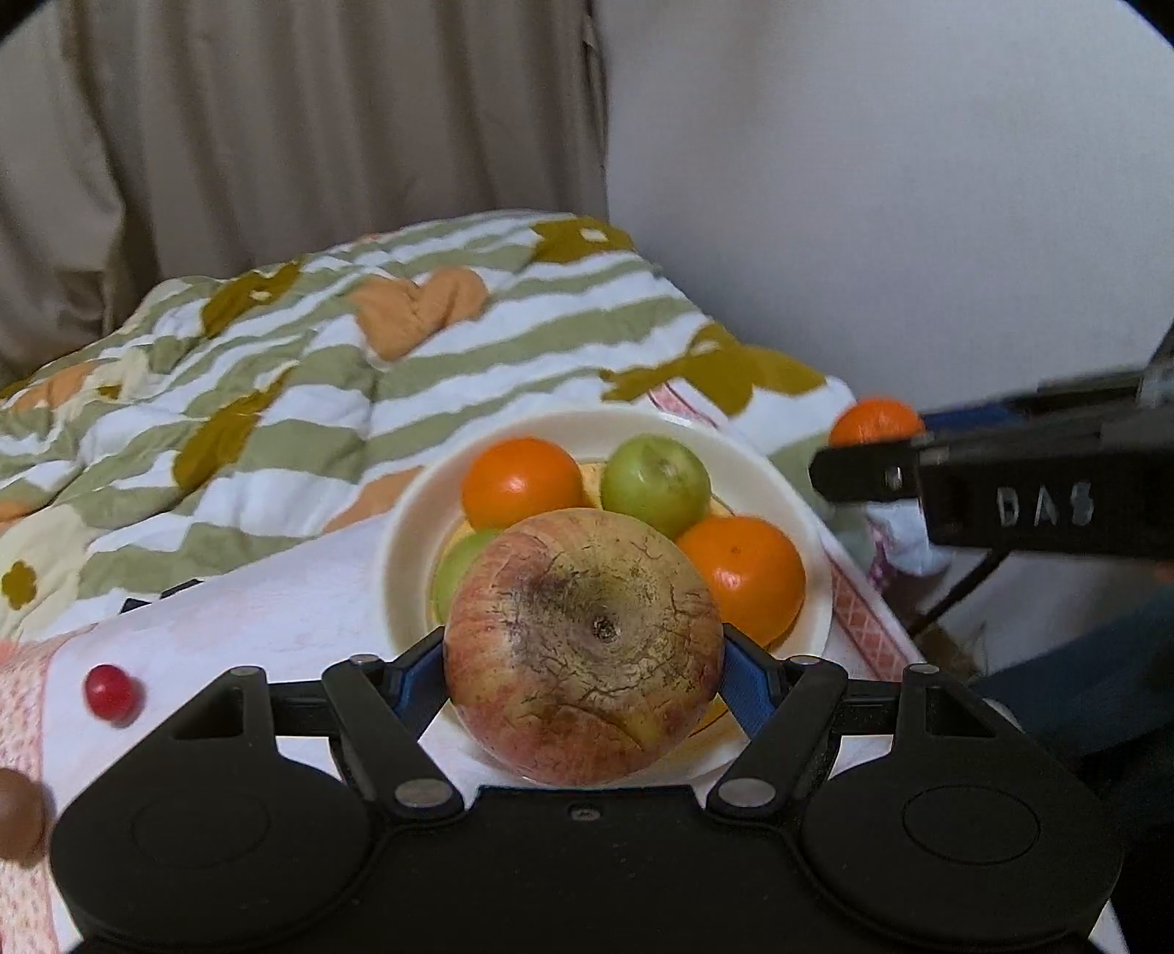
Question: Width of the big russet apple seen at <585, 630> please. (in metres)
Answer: 0.061

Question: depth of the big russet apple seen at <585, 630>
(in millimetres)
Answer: 113

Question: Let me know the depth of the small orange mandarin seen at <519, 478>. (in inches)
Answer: 9.6

